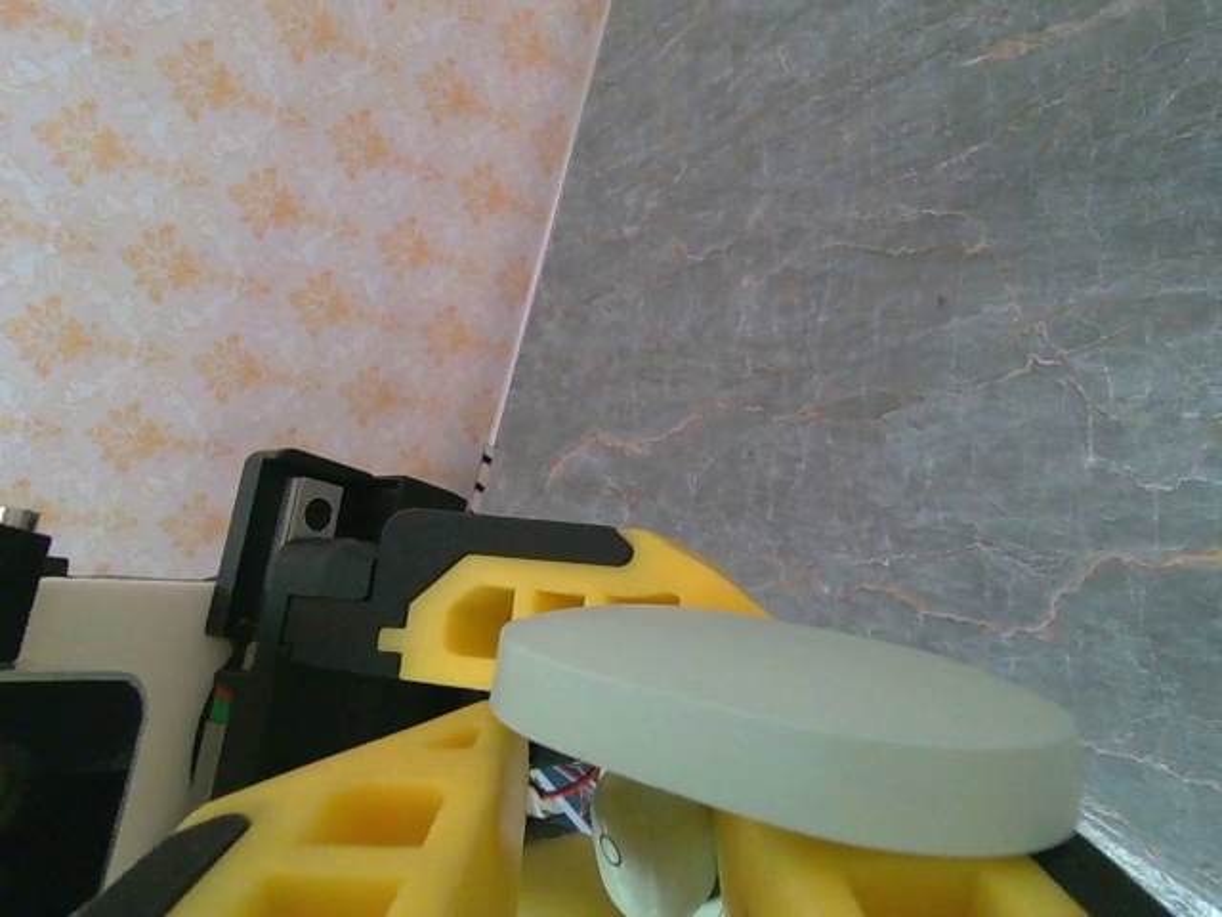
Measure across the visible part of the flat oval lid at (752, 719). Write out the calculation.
Actual size ≈ 5.5 cm
Endpoints: (497, 665), (1078, 788)
Size in pixels = √((1078 - 497)² + (788 - 665)²) = 594 px
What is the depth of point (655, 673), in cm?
6.8
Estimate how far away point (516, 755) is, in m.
0.081
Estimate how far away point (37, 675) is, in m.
0.083
